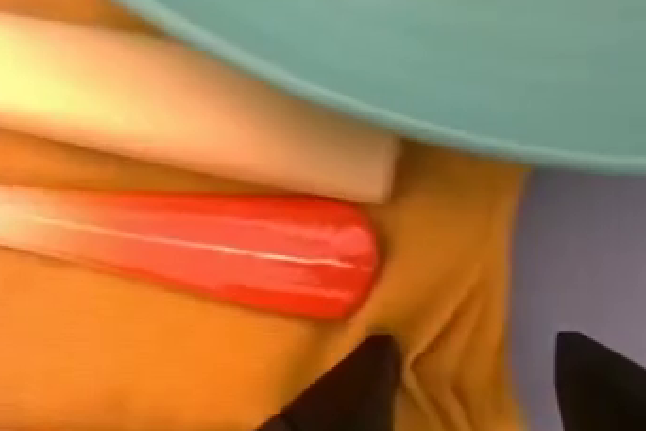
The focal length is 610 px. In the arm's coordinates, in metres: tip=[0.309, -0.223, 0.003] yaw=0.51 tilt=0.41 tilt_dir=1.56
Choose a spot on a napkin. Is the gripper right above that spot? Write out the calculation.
Napkin: pixel (444, 278)
Going straight down, the gripper lands at: (467, 353)
Offset right in the picture ≈ -0.005 m
Offset up in the picture ≈ 0.013 m
Picture right, in the arm's axes = (cos(yaw), sin(yaw)) = (cos(0.51), sin(0.51)) = (0.873, 0.488)
Picture up, in the arm's axes = (-sin(yaw), cos(yaw)) = (-0.488, 0.873)
Move = offset right × picture right + offset up × picture up = -0.005 × (0.873, 0.488) + 0.013 × (-0.488, 0.873) = (-0.011, 0.009) m
Target = tip + move = (0.309, -0.223) + (-0.011, 0.009) = (0.298, -0.214) m
Length of the move = √((-0.011)² + 0.009²) = 0.014 m
Lined up (within 0.02 m)? 0.014 < 0.02, so yes
